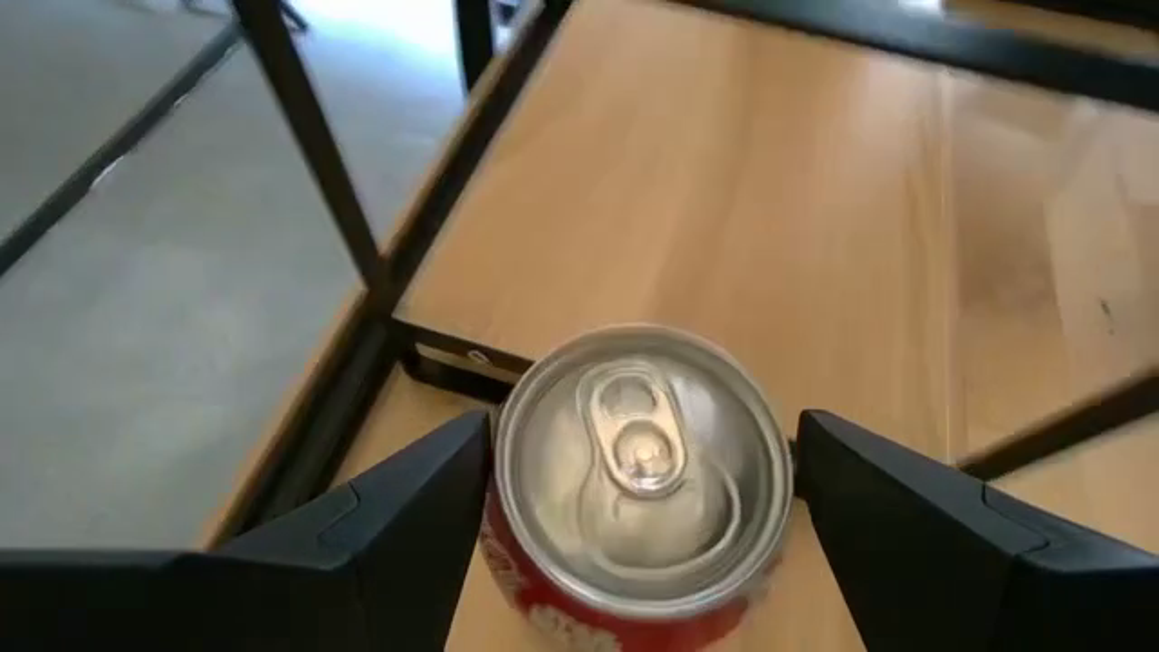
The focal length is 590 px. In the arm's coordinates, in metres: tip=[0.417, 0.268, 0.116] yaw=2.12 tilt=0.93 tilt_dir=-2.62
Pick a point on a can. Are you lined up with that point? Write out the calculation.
Can: at (641, 491)
Spot straight below the gripper: (638, 434)
Offset right in the image ≈ 0.000 m
Offset up in the image ≈ -0.012 m
Image right, in the arm's axes = (cos(yaw), sin(yaw)) = (cos(2.12), sin(2.12)) = (-0.522, 0.853)
Image up, in the arm's axes = (-sin(yaw), cos(yaw)) = (-0.853, -0.522)
Move = offset right × image right + offset up × image up = 0.000 × (-0.522, 0.853) + (-0.012) × (-0.853, -0.522) = (0.010, 0.006) m
New position = tip + move = (0.417, 0.268) + (0.010, 0.006) = (0.427, 0.274) m
Distance to move = √(0.010² + 0.006²) = 0.012 m
Lined up (within 0.02 m)? 0.012 < 0.02, so yes
